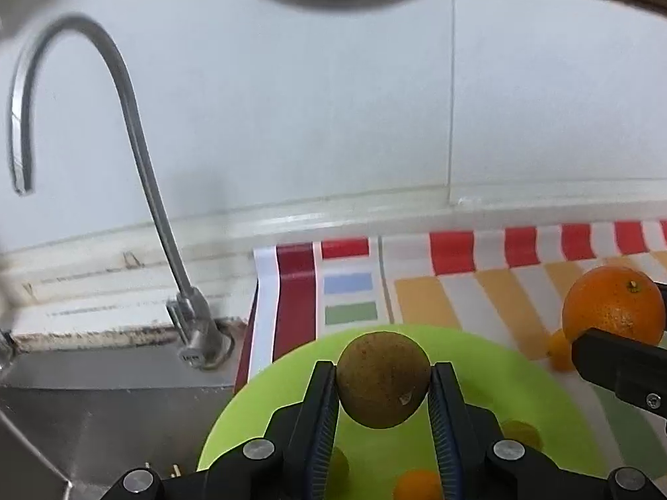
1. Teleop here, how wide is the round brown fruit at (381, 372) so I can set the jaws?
2.5 centimetres
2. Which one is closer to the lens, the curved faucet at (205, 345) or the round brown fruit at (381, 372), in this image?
the round brown fruit
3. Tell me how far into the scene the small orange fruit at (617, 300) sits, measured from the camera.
11.9 centimetres
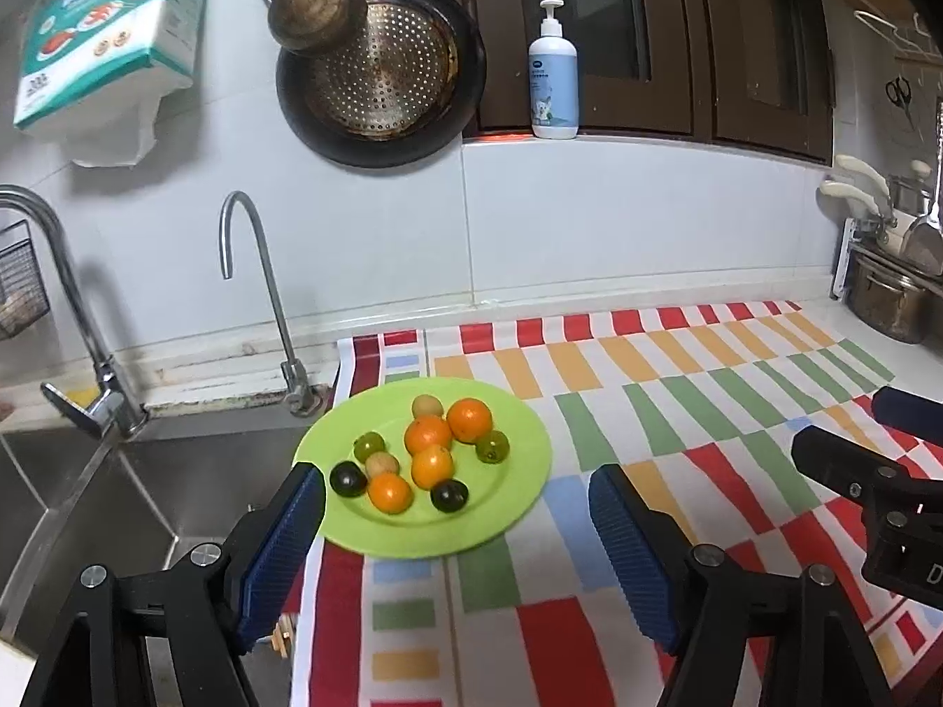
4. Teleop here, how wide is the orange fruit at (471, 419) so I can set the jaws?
3.7 centimetres
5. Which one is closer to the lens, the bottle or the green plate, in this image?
the green plate
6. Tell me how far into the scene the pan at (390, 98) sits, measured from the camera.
38.2 centimetres
